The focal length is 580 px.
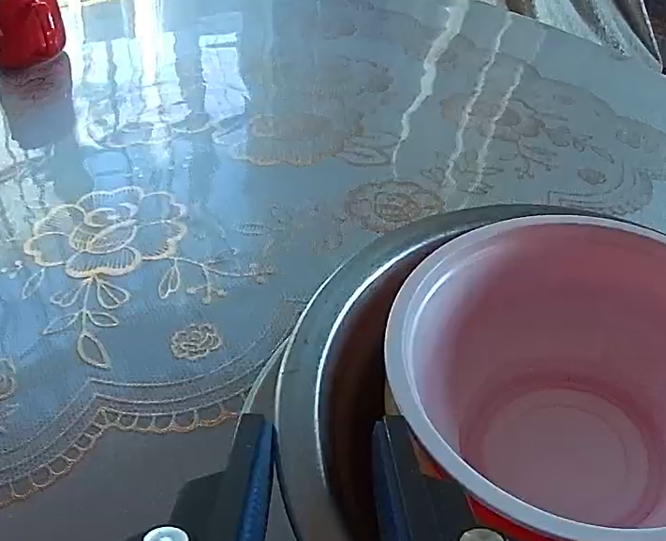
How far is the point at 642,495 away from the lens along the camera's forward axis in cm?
14.7

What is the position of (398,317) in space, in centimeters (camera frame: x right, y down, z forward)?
(1.6, 1.2, 14.1)

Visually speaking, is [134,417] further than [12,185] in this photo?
No

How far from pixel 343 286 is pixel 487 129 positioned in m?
0.294

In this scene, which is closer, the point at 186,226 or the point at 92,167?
the point at 186,226

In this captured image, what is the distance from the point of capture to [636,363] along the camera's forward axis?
0.166 m

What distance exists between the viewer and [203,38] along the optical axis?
57.7 centimetres

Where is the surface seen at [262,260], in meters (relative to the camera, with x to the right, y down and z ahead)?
(-0.034, -0.005, 0.281)

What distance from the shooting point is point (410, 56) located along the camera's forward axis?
0.533 m

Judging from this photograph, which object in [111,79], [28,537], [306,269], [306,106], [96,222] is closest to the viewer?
[28,537]

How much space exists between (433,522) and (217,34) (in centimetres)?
60.6

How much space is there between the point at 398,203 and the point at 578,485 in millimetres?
202

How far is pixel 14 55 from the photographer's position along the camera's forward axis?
1.655 feet

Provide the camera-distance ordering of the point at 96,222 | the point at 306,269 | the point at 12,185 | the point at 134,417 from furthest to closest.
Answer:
the point at 12,185 > the point at 96,222 > the point at 306,269 > the point at 134,417

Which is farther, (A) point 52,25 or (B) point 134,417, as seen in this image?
(A) point 52,25

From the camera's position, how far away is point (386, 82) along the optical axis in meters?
0.472

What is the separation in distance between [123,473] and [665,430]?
18.2 centimetres

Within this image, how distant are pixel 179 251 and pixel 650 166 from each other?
0.341 meters

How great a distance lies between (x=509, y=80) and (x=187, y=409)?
16.94 inches

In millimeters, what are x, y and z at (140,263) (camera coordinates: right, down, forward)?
(-96, -4, 276)

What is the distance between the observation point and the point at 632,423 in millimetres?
164

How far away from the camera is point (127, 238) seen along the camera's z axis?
293 millimetres

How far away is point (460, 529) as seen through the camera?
0.083 meters
